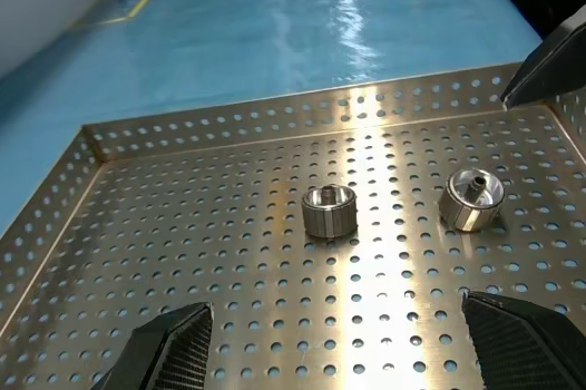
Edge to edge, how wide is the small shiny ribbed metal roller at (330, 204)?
3.5 centimetres

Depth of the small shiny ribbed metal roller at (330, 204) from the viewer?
30.3 centimetres

